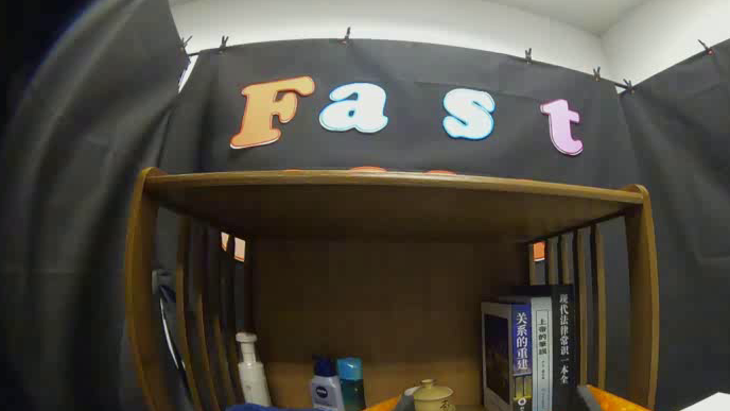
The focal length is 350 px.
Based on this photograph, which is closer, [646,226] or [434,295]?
[646,226]

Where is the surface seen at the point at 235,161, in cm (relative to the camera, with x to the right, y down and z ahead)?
(-50.4, -19.7, 125.0)

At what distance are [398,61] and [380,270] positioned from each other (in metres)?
1.154

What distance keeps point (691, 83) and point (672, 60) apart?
32.8 cm

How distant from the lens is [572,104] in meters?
1.443

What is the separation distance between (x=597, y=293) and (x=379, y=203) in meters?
0.345

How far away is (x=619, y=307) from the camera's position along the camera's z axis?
3.197ft

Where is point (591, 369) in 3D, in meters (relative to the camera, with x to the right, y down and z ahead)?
(0.337, 0.293, 0.398)

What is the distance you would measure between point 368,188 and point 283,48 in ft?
4.585

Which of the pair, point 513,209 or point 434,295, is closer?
point 513,209

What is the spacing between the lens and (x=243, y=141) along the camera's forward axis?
127.6 centimetres

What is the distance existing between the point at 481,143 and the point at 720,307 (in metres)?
1.214

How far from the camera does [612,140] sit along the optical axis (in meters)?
1.387

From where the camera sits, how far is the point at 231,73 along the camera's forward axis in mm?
1374

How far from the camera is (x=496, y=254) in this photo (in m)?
0.697

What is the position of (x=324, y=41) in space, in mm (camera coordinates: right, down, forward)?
(-261, -857, 1452)

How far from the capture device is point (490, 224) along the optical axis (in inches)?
20.48

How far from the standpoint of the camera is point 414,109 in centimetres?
135.4

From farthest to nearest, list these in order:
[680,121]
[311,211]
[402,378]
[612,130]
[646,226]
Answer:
1. [612,130]
2. [680,121]
3. [402,378]
4. [311,211]
5. [646,226]

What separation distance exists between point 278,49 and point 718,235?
2052 mm

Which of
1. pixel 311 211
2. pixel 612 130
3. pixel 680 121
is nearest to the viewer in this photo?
pixel 311 211

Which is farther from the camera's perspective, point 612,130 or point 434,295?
point 612,130

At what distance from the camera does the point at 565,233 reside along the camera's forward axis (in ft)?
1.764
